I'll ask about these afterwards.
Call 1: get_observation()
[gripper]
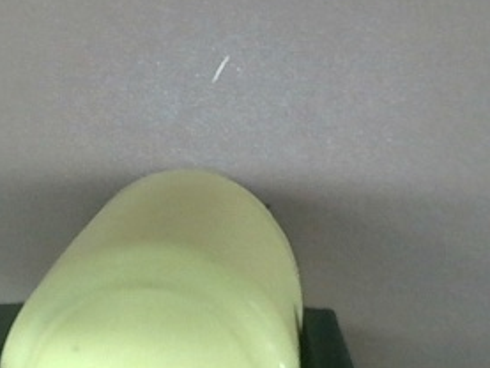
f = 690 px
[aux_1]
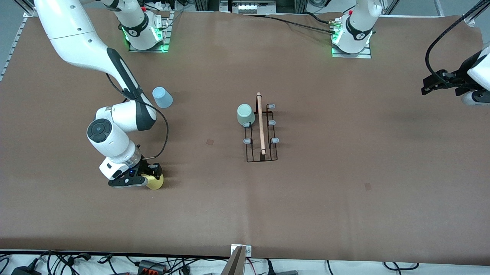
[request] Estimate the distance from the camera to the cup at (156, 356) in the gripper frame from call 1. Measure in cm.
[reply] 13.1
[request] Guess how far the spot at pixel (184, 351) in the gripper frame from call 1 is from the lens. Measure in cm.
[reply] 13.1
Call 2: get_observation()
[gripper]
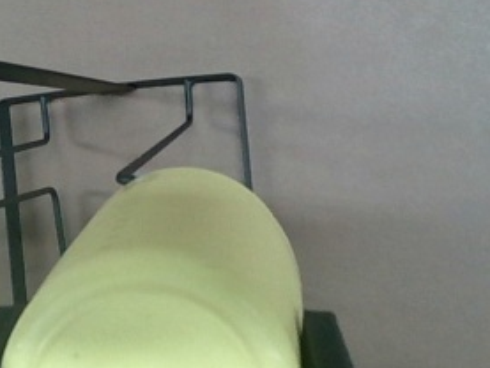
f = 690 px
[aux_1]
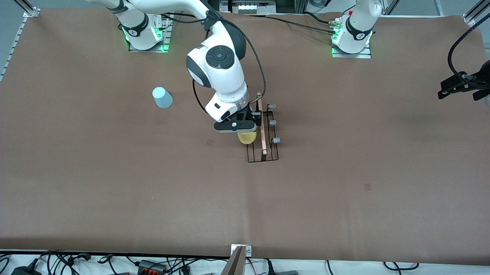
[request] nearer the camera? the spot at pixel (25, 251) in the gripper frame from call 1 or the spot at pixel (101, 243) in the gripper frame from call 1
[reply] spot at pixel (101, 243) in the gripper frame from call 1
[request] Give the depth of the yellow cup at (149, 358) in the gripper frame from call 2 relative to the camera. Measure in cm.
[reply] 12.8
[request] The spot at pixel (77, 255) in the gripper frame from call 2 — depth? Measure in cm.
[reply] 14.0
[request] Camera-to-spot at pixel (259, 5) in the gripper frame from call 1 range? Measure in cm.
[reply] 20.9
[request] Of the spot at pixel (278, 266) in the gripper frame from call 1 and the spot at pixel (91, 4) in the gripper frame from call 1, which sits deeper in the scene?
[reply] spot at pixel (91, 4) in the gripper frame from call 1
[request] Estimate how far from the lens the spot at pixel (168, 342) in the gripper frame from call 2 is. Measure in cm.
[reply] 12.7
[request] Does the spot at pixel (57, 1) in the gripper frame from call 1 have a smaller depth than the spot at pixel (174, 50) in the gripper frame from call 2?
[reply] Yes.
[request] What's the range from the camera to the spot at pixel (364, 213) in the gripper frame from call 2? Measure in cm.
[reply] 35.0
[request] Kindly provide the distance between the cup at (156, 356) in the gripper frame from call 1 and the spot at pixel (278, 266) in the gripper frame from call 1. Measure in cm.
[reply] 5.2
